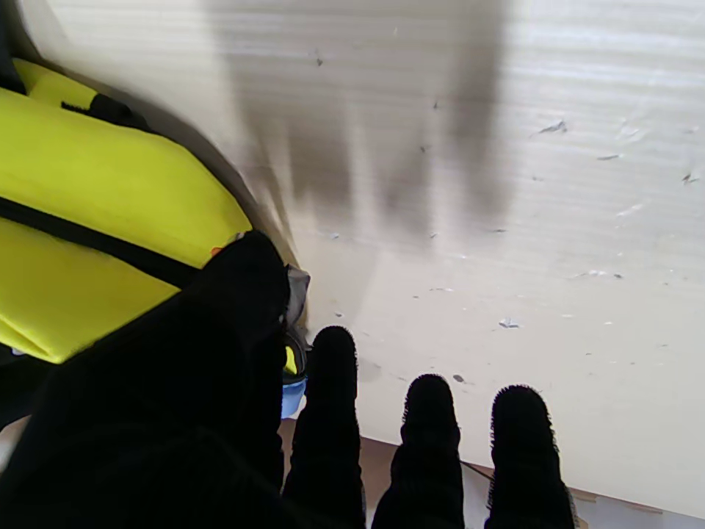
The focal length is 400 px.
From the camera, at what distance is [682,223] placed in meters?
0.16

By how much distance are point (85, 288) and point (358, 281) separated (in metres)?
0.14

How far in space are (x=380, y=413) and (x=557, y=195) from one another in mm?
357

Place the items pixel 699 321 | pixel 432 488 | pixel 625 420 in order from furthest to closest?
pixel 625 420 → pixel 699 321 → pixel 432 488

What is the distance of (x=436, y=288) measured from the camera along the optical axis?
23.4cm

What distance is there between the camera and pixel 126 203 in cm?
15.9

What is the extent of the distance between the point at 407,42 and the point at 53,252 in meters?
0.15

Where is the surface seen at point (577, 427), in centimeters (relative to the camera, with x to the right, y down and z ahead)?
(19.4, 14.0, 35.1)

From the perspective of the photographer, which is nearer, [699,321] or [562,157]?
[562,157]

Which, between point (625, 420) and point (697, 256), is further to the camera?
point (625, 420)

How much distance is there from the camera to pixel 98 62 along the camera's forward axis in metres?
0.16

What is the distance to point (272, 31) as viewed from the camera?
0.446ft

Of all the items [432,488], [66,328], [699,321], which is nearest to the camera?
[432,488]

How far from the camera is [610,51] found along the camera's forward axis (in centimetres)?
11.9

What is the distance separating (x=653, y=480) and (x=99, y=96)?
566mm

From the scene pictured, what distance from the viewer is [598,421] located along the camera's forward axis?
33.0cm

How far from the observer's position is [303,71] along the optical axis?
0.476 feet

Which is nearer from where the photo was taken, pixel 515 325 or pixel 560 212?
pixel 560 212

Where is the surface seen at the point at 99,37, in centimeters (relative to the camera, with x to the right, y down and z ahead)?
(-9.8, -8.8, 15.1)

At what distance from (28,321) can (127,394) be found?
12.0cm

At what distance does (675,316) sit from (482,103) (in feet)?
0.51

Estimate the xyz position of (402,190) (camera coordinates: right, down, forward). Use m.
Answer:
(0.022, -0.033, 0.179)

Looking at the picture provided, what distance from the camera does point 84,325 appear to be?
5.89 inches
